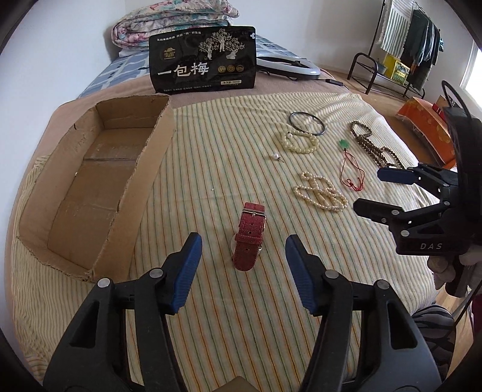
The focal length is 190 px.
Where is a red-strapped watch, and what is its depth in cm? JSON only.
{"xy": [249, 235], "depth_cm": 13.8}
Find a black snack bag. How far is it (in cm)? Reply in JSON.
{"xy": [205, 59], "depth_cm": 32.5}
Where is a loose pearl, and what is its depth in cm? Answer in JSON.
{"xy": [276, 157], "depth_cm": 25.4}
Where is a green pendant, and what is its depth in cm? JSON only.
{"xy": [352, 172], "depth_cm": 25.8}
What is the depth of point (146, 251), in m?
0.172
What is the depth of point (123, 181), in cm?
21.2
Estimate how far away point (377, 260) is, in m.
0.178
